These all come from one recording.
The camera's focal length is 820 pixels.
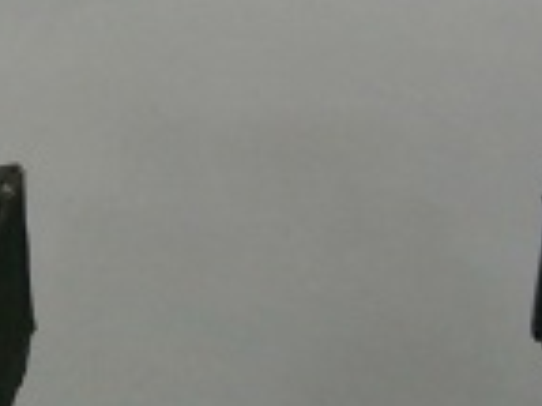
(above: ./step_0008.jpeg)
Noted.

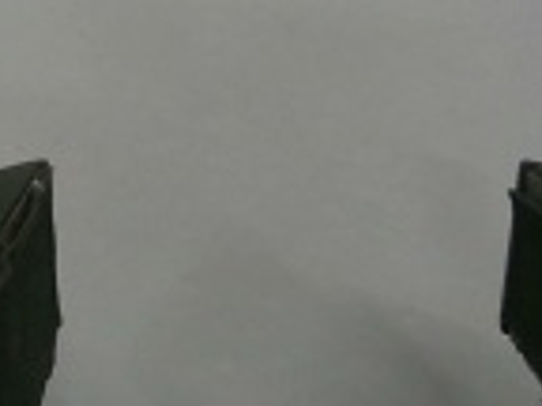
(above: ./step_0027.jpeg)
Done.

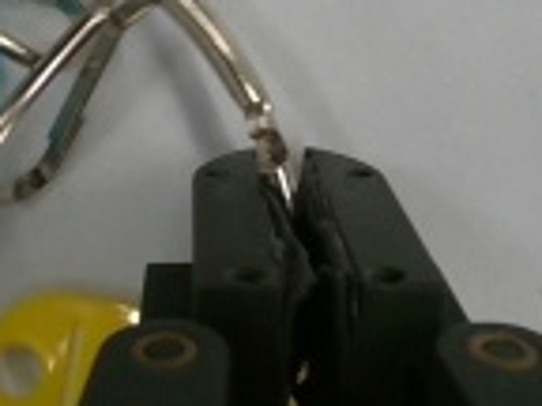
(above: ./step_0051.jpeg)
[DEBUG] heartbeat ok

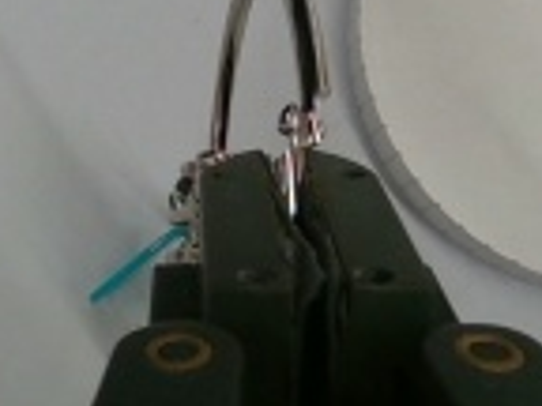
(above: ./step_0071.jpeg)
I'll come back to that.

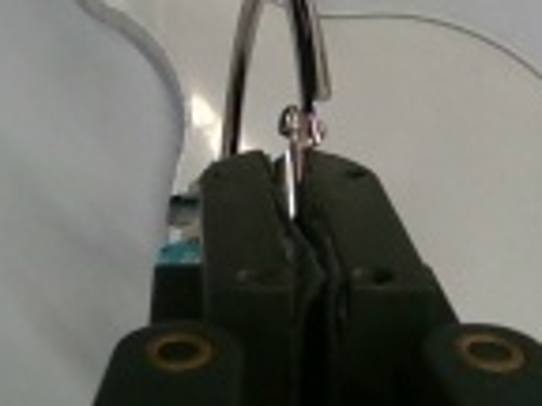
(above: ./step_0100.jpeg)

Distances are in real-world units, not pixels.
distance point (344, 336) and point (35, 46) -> approx. 26.4 cm
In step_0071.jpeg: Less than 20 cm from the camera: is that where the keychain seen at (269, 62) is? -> no
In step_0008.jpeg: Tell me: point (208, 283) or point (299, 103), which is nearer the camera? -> point (208, 283)
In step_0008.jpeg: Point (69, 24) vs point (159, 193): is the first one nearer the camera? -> no
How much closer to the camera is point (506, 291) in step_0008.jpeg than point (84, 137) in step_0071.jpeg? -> 9.7 cm
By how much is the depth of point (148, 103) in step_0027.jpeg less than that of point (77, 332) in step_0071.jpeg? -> 11.0 cm
